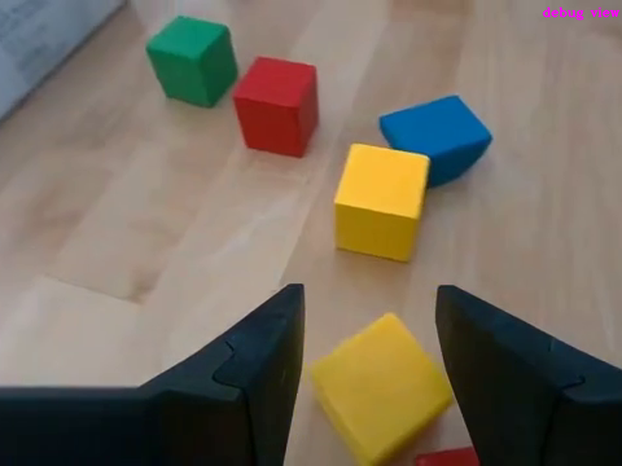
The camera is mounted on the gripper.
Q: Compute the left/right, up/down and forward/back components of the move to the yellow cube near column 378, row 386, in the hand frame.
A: 0.3 cm to the right / 1.9 cm down / 0.6 cm back.
